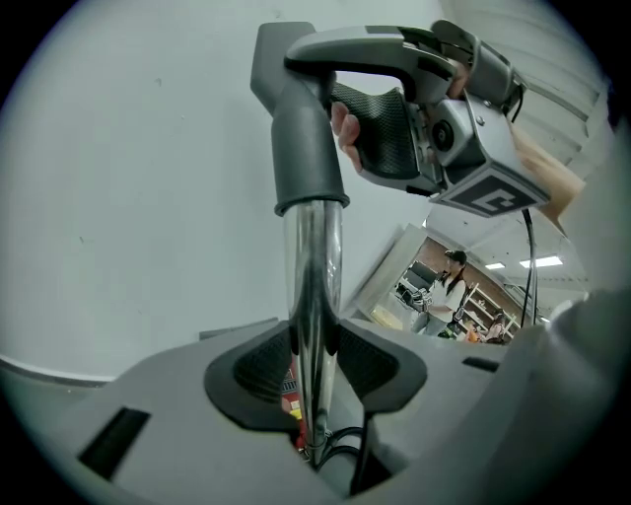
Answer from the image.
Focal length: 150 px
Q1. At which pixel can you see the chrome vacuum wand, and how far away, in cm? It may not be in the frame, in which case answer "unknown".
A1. (314, 285), 9 centimetres

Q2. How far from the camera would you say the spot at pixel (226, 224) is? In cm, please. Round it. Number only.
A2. 24

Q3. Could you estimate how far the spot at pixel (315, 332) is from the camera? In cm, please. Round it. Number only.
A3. 10

